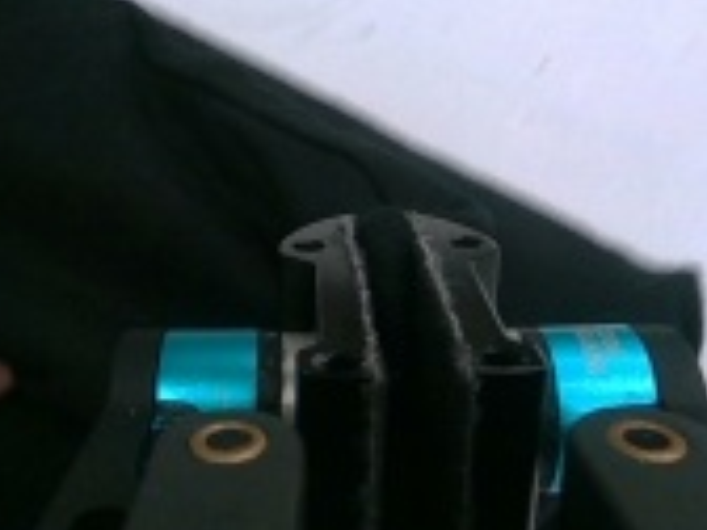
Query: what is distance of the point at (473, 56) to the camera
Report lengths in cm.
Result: 24.3
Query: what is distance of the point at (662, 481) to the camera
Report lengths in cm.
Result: 6.7
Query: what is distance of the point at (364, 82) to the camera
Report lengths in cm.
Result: 23.7
